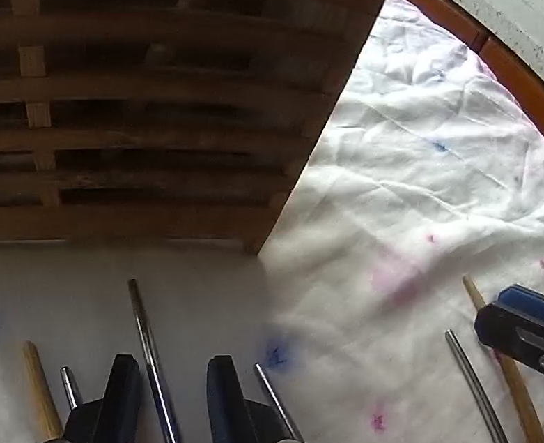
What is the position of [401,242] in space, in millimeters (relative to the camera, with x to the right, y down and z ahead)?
(62, 9, 198)

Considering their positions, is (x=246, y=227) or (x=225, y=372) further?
(x=246, y=227)

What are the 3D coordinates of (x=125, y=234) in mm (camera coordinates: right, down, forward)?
(-51, 4, 144)

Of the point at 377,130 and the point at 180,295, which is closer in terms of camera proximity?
the point at 180,295

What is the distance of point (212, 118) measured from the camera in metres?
0.113

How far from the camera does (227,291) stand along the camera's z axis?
6.07 inches

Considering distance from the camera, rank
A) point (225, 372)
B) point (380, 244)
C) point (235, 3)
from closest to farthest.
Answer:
point (235, 3)
point (225, 372)
point (380, 244)

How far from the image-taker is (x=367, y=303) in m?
0.171

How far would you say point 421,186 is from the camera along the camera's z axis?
0.752ft

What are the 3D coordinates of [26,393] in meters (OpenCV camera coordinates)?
(-0.074, 0.053, 0.109)

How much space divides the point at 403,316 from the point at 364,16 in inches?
4.86

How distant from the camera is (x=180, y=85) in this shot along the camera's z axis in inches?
3.89

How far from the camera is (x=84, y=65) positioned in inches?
3.47

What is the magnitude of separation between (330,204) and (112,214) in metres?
0.102

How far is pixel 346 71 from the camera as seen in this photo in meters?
0.105

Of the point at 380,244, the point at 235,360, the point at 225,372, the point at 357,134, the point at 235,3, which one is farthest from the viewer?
the point at 357,134

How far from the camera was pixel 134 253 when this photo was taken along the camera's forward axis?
15.1cm

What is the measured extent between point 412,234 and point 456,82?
207 millimetres

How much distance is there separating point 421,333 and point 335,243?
0.054m

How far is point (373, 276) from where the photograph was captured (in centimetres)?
18.1

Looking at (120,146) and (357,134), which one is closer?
(120,146)

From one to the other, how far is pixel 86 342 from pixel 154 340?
23 millimetres
